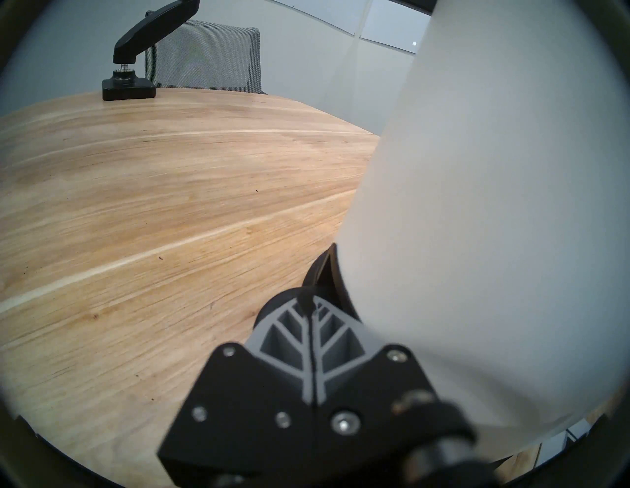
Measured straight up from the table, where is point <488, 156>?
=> approximately 4.5 inches
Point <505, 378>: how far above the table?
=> approximately 3.0 inches
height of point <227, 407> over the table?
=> approximately 2.2 inches
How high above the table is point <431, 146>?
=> approximately 4.3 inches
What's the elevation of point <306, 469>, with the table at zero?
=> approximately 2.6 inches
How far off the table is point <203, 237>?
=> approximately 0.0 inches
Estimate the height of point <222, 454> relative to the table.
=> approximately 2.4 inches
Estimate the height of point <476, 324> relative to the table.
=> approximately 3.3 inches
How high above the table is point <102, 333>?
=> approximately 0.0 inches
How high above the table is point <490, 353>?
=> approximately 3.1 inches
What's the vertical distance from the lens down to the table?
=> approximately 4.7 inches
